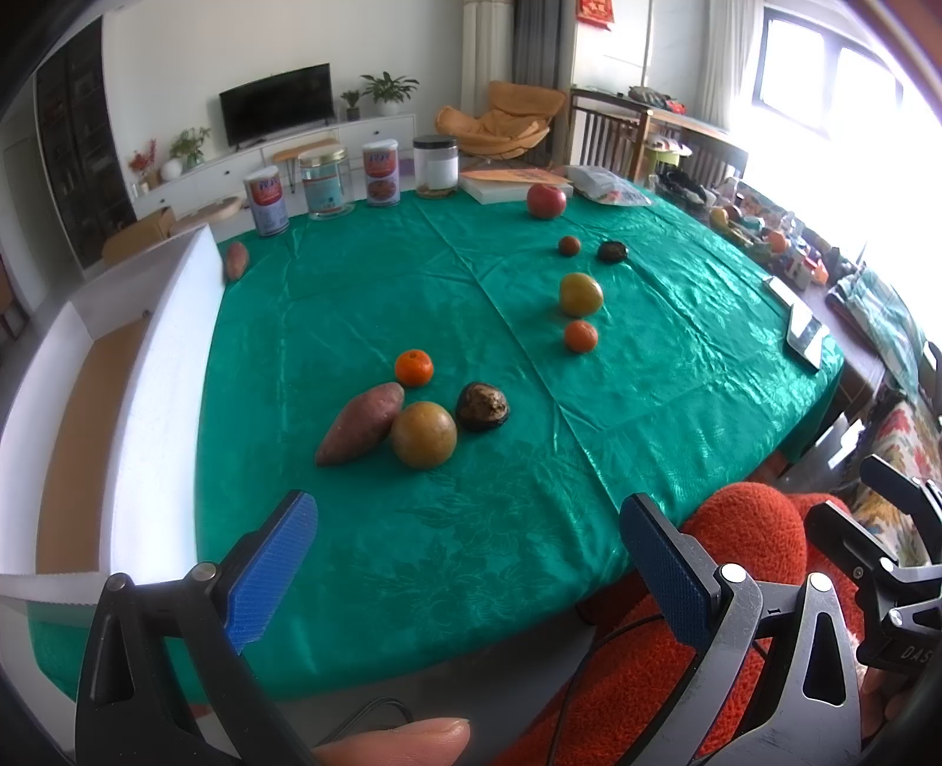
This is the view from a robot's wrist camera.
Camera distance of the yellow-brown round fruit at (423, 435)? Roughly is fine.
Approximately 25 cm.
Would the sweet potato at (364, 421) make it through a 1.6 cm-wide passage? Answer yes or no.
No.
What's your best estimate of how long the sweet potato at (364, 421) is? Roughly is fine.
Approximately 9 cm.
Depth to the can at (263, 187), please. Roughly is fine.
Approximately 47 cm.
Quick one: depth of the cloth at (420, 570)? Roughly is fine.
Approximately 22 cm.
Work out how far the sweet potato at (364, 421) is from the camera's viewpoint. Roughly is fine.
Approximately 26 cm.
